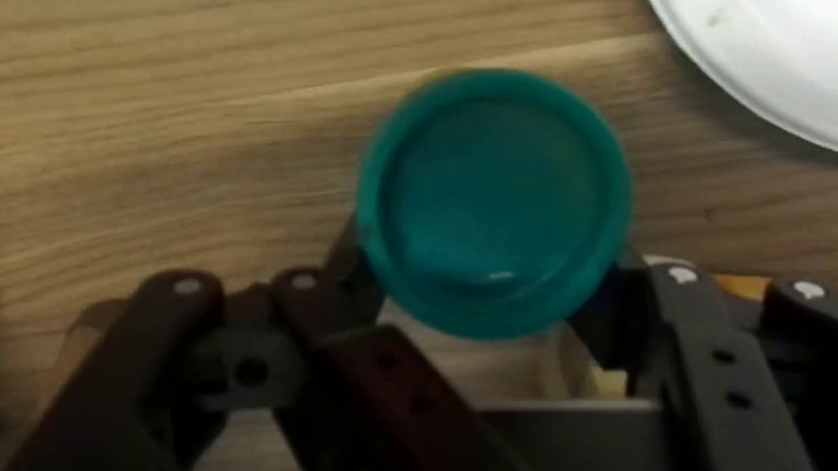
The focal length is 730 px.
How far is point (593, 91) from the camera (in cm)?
22.6
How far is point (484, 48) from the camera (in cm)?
22.6
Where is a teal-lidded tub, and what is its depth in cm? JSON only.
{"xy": [495, 200], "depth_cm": 14.1}
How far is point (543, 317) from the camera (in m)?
0.13
